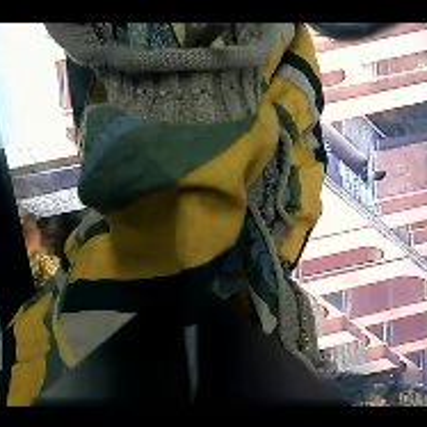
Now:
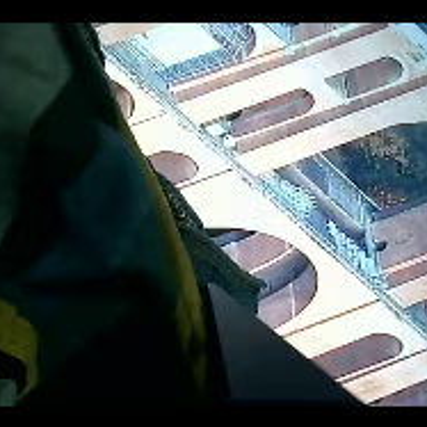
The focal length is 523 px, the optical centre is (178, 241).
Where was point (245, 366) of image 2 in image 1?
on the gripper
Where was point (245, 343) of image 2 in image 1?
on the gripper
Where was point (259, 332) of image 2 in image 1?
on the gripper
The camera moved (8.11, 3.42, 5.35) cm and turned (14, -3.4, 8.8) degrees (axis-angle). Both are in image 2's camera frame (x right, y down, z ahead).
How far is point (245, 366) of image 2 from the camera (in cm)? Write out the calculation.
In image 1: it moves with the camera, so can't triangulate
Estimated depth ≈ 10.9 cm
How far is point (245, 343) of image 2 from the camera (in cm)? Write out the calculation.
In image 1: it moves with the camera, so can't triangulate
Estimated depth ≈ 11.9 cm
